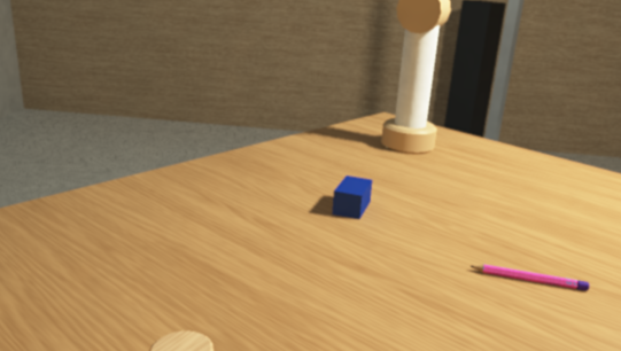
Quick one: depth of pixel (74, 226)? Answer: 52.1 cm
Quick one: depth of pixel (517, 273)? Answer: 46.5 cm
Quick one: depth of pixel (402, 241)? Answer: 52.5 cm
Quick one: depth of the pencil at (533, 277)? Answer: 46.2 cm
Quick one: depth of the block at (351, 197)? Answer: 56.0 cm
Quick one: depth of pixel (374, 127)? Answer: 90.2 cm
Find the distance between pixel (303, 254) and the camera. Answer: 49.3 cm
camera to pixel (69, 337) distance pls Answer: 37.4 cm
